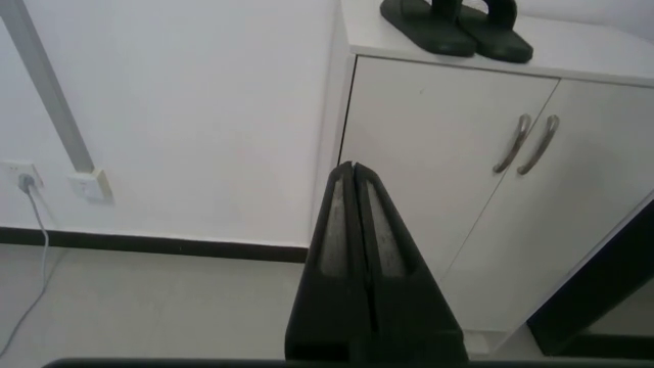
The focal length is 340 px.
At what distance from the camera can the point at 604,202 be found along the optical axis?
1.476 ft

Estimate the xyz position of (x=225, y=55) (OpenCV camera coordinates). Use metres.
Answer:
(-0.159, -0.211, 0.537)

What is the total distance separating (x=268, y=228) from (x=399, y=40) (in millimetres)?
560

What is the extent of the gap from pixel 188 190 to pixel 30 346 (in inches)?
16.78

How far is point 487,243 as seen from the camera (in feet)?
1.630

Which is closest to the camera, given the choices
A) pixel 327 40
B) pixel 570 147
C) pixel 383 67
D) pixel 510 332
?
pixel 383 67

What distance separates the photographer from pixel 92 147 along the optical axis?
0.637 m

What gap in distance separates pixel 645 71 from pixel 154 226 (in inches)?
34.51

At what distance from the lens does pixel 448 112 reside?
348mm

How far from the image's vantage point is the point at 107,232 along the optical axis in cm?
78.1

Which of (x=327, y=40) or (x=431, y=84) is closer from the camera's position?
(x=431, y=84)

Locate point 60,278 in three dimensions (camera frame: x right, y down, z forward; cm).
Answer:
(-59.5, 20.7, 75.1)

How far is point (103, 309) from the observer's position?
71.8 centimetres

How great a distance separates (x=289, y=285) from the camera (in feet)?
2.675

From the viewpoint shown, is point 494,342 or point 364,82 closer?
point 364,82

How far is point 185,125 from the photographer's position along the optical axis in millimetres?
612

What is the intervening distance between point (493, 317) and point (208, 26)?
726mm

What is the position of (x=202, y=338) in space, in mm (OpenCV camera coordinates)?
(-257, 322, 705)

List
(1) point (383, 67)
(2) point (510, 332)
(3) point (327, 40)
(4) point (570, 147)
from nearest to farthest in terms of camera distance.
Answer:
(1) point (383, 67) → (4) point (570, 147) → (3) point (327, 40) → (2) point (510, 332)

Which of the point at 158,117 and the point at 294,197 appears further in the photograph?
the point at 294,197

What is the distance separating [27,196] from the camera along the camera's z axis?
710 mm

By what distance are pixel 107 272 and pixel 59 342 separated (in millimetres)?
160

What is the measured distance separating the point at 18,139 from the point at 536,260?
938 millimetres
